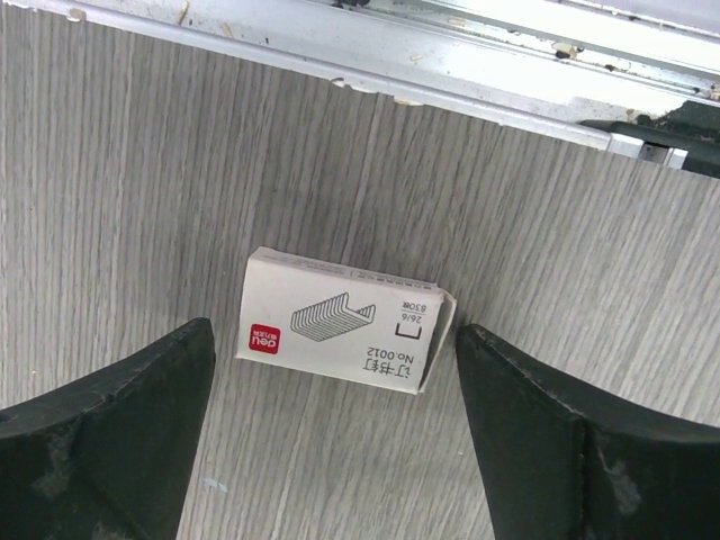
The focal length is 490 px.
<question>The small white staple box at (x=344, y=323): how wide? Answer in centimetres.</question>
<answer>It's about 3.1 centimetres across.</answer>
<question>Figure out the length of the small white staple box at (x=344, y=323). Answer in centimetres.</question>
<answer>About 5.7 centimetres, I think.</answer>
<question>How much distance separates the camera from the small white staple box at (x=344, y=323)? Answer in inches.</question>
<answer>Its depth is about 5.3 inches.</answer>
